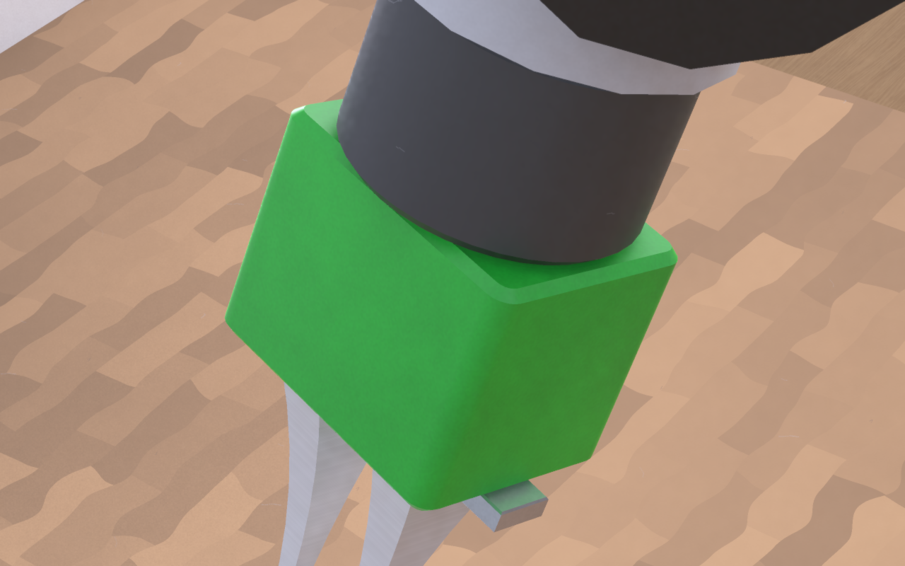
> Report the depth value at the surface at x=160, y=472.
1115 mm
> Find the distance between the surface at x=157, y=175 and the camera.
1302 mm
> Between the surface at x=657, y=211 and the surface at x=405, y=22, which is further from where the shot was taken?
The surface at x=657, y=211
> Compare the depth of the surface at x=862, y=205 and the surface at x=473, y=284. Which is farther?
The surface at x=862, y=205
> Estimate depth: the surface at x=401, y=270.
533 mm
